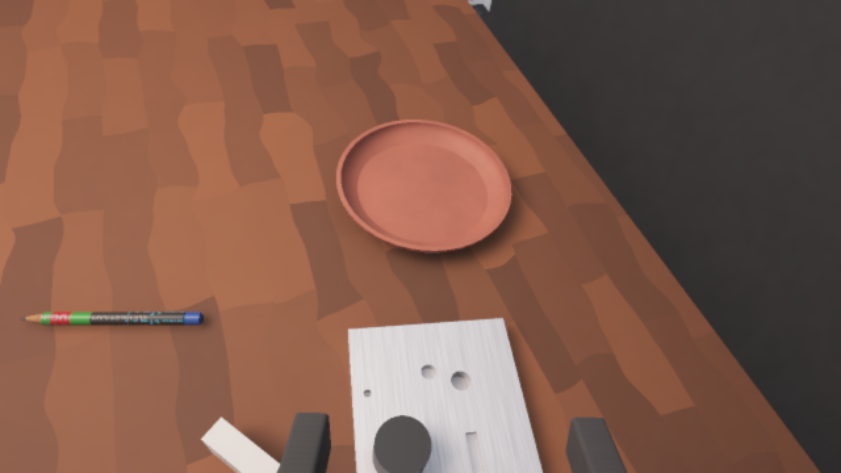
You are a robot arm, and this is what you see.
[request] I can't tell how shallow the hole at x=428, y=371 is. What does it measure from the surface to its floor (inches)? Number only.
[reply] 0.2
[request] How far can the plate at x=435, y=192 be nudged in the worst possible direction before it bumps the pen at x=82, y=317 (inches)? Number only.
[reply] 4.5
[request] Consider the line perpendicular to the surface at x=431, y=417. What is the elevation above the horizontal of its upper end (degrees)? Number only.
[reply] 90
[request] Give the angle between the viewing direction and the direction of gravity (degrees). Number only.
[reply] 37
